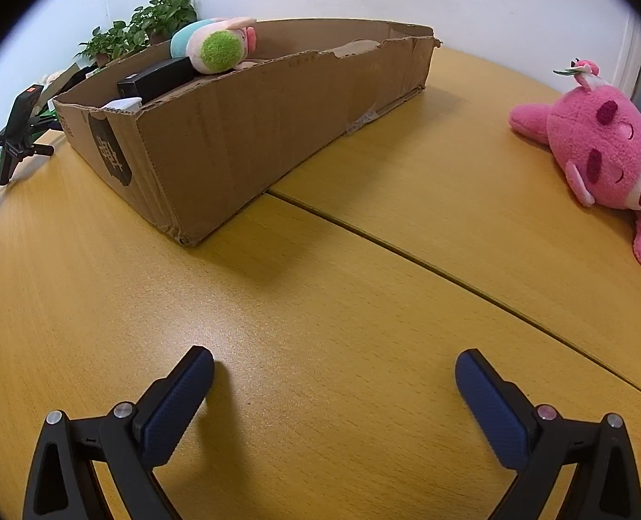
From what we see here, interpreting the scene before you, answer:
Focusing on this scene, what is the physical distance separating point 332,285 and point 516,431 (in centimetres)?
11.0

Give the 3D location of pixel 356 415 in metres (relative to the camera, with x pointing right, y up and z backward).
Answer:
(0.015, -0.066, -0.109)

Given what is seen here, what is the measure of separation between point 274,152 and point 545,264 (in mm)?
197

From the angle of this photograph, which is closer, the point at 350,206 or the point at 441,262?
the point at 441,262

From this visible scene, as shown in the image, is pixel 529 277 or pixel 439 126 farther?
pixel 439 126

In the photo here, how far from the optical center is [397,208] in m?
0.179

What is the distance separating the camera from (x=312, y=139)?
203 millimetres

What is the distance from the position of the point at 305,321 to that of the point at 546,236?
0.588 feet

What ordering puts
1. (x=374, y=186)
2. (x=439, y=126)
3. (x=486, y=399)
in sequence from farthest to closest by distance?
(x=439, y=126)
(x=374, y=186)
(x=486, y=399)

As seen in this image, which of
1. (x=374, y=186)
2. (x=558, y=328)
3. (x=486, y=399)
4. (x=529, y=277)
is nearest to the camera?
(x=486, y=399)

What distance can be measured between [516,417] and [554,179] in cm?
25.6

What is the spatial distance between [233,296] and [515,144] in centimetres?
30.6

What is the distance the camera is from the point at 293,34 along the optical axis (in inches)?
14.35

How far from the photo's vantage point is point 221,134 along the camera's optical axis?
0.441 feet

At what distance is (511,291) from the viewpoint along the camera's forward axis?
138mm

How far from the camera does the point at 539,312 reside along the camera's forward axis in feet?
0.420

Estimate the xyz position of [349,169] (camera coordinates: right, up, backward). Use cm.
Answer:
(2.1, 6.8, -20.5)

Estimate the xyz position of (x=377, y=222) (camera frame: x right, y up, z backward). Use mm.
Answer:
(35, 23, -172)

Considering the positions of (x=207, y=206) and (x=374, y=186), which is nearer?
(x=207, y=206)

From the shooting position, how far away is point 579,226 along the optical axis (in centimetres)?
16.6

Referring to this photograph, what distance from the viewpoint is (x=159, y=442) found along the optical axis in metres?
0.063

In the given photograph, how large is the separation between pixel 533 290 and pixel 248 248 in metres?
0.174

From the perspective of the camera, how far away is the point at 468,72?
1.312 ft
